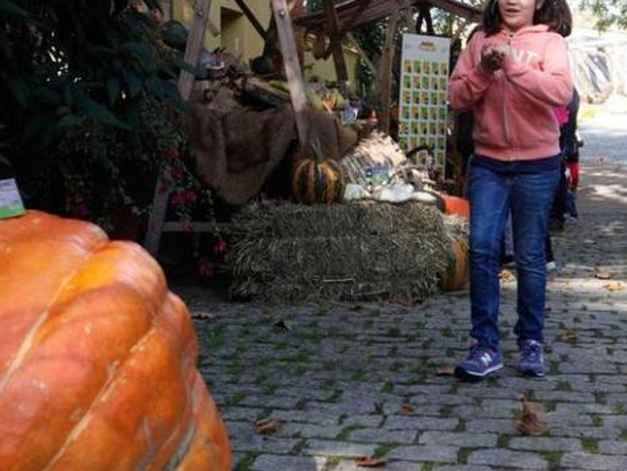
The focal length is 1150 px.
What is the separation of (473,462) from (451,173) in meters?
9.85

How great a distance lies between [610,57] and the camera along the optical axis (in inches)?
2664

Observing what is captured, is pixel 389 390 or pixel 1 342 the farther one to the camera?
pixel 389 390

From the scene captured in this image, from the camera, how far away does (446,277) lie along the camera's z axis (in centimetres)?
847

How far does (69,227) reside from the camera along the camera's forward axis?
325cm

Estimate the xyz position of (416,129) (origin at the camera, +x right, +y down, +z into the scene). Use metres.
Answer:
(1.14, -1.17, 12.68)

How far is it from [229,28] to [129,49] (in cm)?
1199

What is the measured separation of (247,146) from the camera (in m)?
8.45

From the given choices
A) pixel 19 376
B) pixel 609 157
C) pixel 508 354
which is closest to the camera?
pixel 19 376

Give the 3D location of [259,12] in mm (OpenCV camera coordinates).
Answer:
(-826, -3385, 17457)

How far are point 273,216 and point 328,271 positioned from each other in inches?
21.4

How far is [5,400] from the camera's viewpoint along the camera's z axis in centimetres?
270

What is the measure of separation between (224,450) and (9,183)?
977 mm

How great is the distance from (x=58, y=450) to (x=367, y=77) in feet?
66.4

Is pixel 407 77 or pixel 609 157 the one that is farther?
pixel 609 157

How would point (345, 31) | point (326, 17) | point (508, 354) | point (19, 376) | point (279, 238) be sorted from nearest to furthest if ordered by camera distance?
point (19, 376), point (508, 354), point (279, 238), point (326, 17), point (345, 31)

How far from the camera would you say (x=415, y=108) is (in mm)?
12686

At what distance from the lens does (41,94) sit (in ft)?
14.4

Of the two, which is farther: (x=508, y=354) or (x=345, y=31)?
(x=345, y=31)

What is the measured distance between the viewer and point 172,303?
324 centimetres

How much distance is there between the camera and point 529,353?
5.56 metres

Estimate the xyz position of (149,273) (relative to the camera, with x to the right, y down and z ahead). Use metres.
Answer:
(-0.46, 0.11, 3.19)

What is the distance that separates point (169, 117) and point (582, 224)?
26.8 ft
